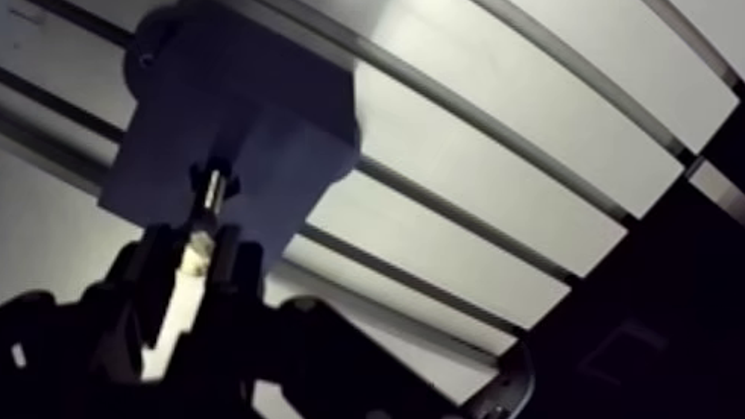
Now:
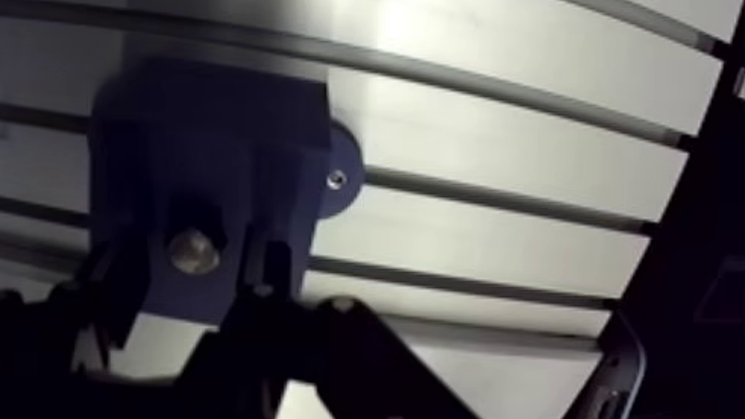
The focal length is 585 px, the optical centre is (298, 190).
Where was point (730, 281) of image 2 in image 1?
[624, 343]
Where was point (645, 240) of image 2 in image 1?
[566, 288]
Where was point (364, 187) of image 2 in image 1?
[353, 171]
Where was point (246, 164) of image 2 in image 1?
[280, 134]
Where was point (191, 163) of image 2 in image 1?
[234, 118]
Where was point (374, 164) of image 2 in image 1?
[367, 153]
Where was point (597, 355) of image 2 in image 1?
[493, 372]
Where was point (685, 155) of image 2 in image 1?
[624, 231]
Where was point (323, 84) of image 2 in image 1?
[350, 74]
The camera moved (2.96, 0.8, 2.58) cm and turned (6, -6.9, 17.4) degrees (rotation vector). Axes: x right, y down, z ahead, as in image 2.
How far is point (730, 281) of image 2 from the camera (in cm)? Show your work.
In image 1: (624, 343)
Lens distortion: too large to triangulate
Depth ≈ 142.3 cm
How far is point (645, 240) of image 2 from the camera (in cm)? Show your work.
In image 1: (566, 288)
Lens distortion: too large to triangulate
Depth ≈ 26.5 cm
